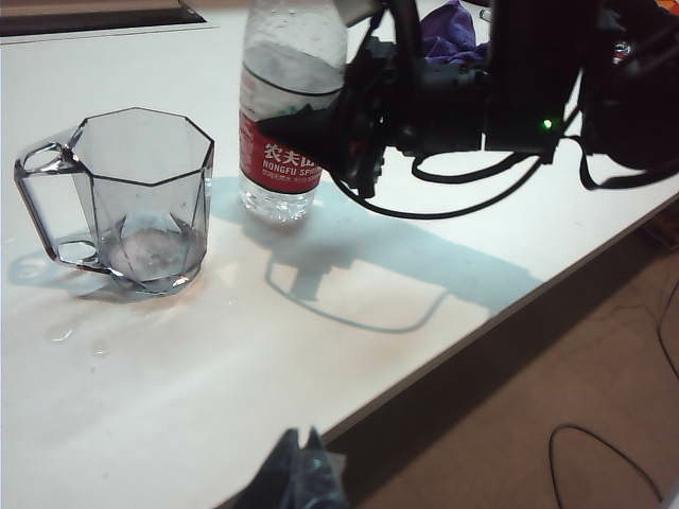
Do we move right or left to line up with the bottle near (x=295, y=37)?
left
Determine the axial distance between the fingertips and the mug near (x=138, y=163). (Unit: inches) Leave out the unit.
9.8
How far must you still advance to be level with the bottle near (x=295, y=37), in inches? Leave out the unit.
10.2
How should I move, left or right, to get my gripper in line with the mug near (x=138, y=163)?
left
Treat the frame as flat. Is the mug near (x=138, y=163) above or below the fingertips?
above
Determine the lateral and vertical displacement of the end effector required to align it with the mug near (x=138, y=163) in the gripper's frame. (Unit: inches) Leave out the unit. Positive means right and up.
(-5.3, -1.0)
